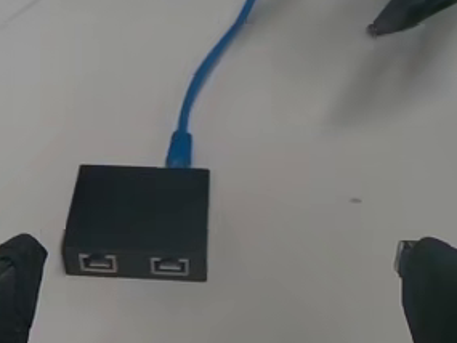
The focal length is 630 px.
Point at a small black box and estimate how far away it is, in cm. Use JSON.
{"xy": [138, 218], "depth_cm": 24.2}
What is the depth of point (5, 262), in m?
0.09
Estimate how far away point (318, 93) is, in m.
0.30
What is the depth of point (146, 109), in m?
0.29
